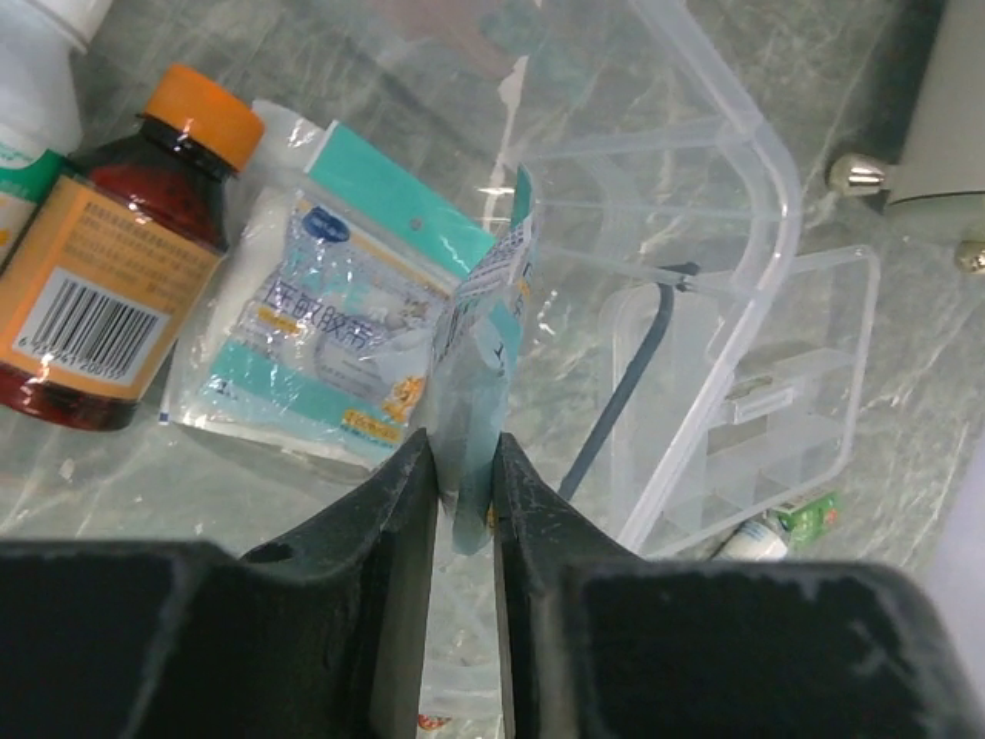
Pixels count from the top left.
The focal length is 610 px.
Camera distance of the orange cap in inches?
The camera is separated from the orange cap by 6.2 inches.

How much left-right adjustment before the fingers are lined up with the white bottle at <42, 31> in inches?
The left/right gap between the gripper fingers and the white bottle at <42, 31> measures 4.3 inches left.

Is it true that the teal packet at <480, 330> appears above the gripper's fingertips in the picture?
Yes.

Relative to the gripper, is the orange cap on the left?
Yes.

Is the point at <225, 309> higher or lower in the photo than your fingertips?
The point at <225, 309> is higher in the photo.

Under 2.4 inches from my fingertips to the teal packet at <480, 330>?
Yes.

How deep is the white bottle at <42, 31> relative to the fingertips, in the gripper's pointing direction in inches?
Moving straight along its axis, the tool tip reaches the level of the white bottle at <42, 31> after 2.7 inches.

